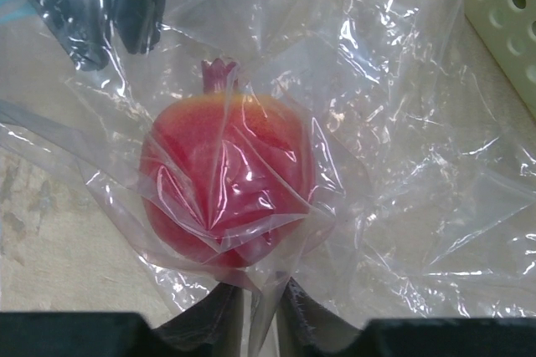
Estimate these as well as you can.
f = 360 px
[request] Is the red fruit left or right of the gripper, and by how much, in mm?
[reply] 9 millimeters left.
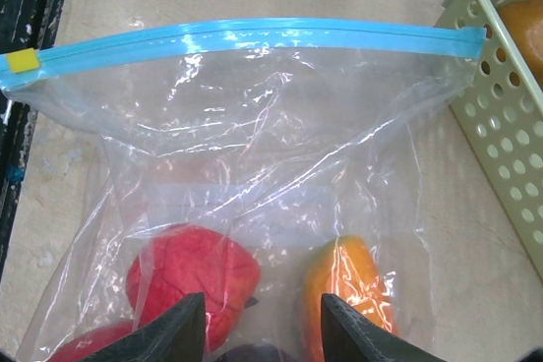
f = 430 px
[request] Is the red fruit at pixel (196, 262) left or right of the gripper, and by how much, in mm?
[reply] 33 millimeters left.
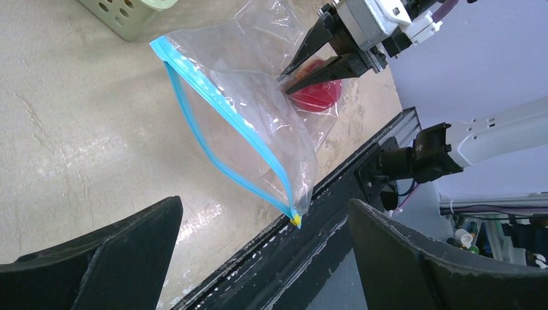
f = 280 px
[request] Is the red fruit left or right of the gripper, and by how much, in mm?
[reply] 64 millimeters right.
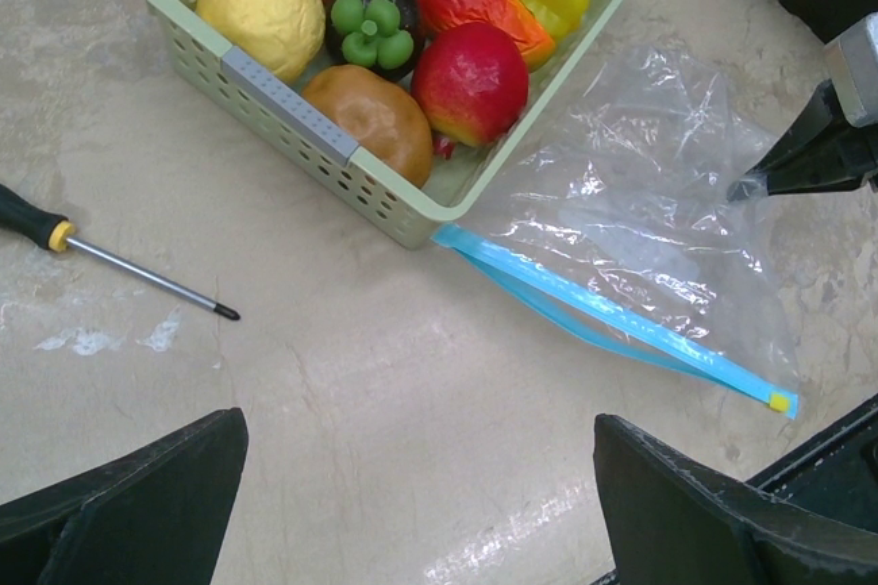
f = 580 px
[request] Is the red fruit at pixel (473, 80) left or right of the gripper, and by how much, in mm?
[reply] 23 millimeters right.
